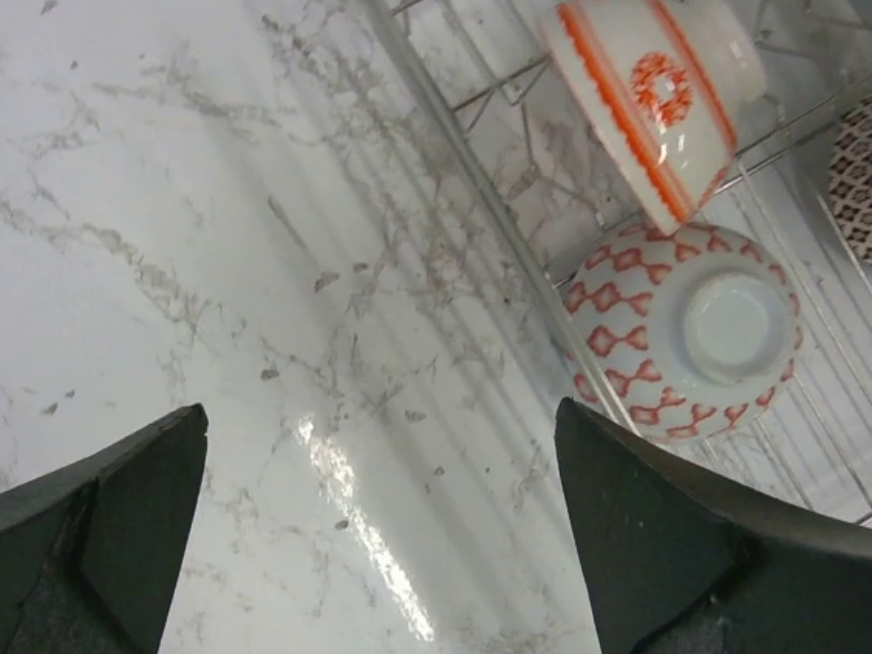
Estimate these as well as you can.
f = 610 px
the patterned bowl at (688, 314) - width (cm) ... 9.4
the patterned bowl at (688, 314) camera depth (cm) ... 26.0
